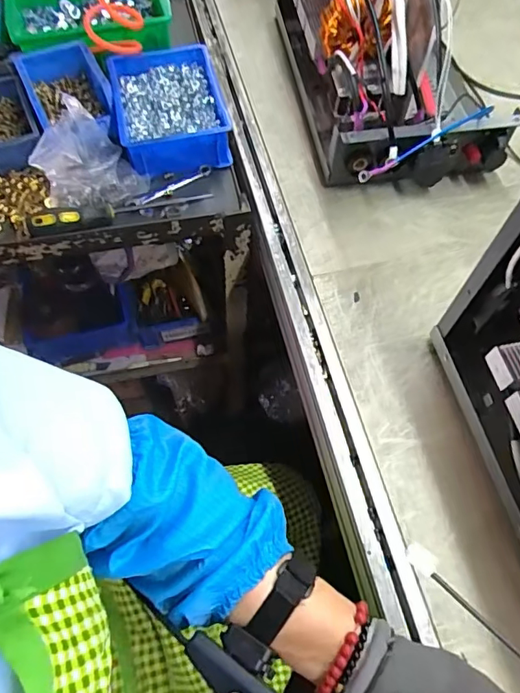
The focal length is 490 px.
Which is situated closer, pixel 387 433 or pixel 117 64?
pixel 387 433

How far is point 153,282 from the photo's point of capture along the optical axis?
3.183 feet

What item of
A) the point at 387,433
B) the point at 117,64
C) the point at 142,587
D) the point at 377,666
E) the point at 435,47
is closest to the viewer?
the point at 377,666

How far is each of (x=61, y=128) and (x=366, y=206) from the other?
42.8 cm

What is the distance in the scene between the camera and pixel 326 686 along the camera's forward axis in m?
0.329

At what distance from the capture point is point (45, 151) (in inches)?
24.06

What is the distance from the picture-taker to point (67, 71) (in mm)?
718

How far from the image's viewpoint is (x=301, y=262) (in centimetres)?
63.5

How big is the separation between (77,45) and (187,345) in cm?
54.8

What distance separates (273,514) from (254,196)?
46.1 cm

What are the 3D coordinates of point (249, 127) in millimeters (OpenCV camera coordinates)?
(-16, -343, 762)

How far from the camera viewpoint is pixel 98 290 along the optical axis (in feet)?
2.759

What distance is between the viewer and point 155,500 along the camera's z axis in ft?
1.077

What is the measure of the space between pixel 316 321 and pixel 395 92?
1.013ft

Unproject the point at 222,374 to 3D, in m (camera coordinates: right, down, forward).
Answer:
(-0.098, 0.072, 1.250)

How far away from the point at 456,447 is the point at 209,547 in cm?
30.9

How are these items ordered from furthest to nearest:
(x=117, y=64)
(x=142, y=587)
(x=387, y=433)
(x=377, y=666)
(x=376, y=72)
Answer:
1. (x=117, y=64)
2. (x=376, y=72)
3. (x=387, y=433)
4. (x=142, y=587)
5. (x=377, y=666)

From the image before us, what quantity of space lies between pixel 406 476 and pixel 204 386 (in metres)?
0.813

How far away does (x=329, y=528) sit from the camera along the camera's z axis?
28.26 inches

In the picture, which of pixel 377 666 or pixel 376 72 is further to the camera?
pixel 376 72

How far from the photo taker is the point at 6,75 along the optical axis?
2.268 feet

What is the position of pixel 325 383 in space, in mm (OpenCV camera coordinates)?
(75, 42, 557)

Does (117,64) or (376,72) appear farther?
(117,64)
